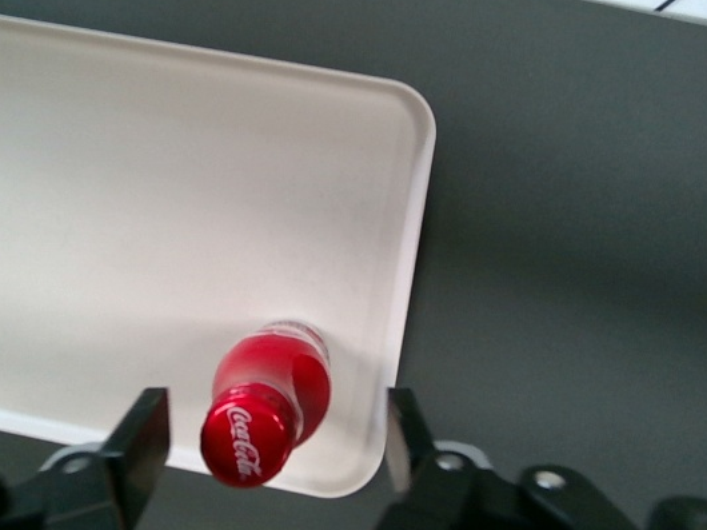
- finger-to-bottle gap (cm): 2.9
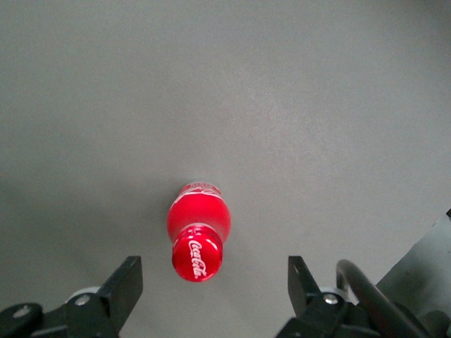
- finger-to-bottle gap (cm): 2.7
